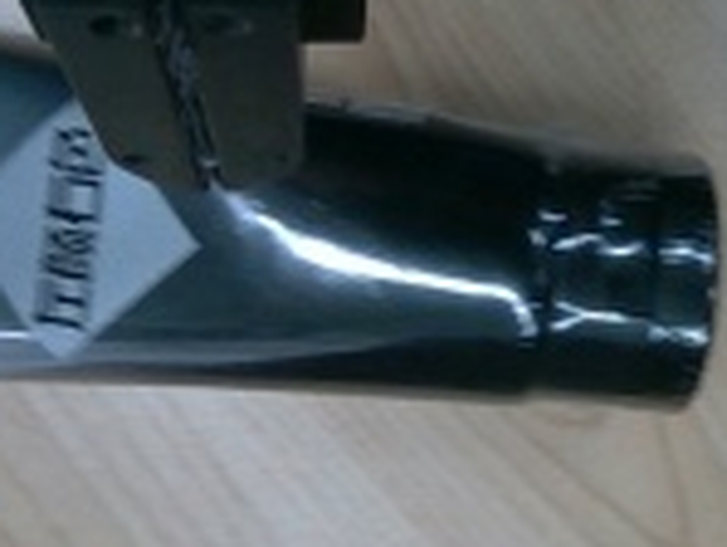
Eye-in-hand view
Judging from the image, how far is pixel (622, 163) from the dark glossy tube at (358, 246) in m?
roughly 0.039 m
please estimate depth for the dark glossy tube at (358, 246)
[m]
Depth: 0.147 m.
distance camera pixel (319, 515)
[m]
0.189 m.
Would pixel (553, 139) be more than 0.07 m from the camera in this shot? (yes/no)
Yes.
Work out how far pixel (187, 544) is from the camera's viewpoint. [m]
The depth is 0.189 m.
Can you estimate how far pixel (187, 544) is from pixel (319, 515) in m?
Best guess: 0.023 m.
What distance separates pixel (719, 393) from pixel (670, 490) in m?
About 0.019 m.
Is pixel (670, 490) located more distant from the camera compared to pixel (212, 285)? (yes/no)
Yes.
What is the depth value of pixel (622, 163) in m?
Close to 0.151 m.
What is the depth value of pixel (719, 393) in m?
Depth: 0.188 m.
